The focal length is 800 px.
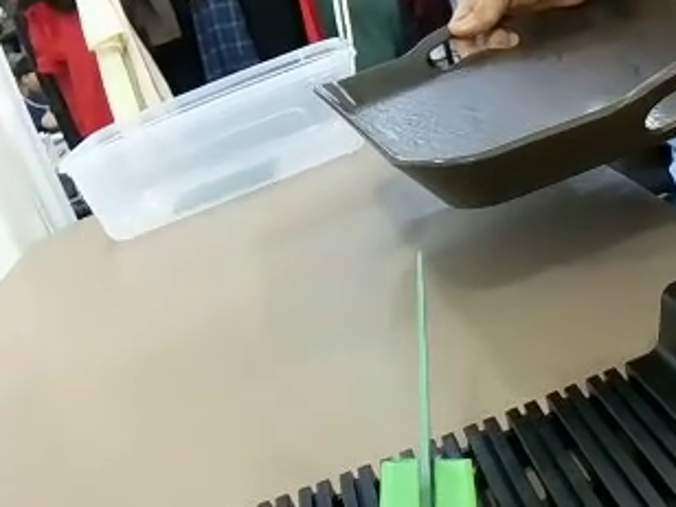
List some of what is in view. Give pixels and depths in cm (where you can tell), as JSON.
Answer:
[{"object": "tray", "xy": [551, 95], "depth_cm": 49.3}, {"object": "PCB", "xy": [420, 378]}]

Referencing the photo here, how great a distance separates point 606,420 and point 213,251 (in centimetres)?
46.3

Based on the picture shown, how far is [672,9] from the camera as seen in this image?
502 millimetres

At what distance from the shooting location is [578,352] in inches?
12.59

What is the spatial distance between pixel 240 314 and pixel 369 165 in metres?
0.28

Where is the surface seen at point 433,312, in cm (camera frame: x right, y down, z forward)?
(4.9, 3.1, 40.6)

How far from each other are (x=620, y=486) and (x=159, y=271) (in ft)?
1.71

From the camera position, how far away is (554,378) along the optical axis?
0.31m

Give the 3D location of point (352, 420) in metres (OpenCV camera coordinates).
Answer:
(0.006, 0.072, 0.338)

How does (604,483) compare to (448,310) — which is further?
(448,310)

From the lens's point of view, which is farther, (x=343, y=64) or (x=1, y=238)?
(x=1, y=238)

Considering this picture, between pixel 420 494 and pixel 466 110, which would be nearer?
pixel 420 494

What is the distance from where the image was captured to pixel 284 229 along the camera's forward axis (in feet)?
2.13

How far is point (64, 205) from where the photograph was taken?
2438 millimetres

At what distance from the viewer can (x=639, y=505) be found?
0.681ft

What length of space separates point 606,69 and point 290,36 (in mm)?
1503

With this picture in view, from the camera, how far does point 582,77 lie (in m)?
0.50

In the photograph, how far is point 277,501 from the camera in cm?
27.6
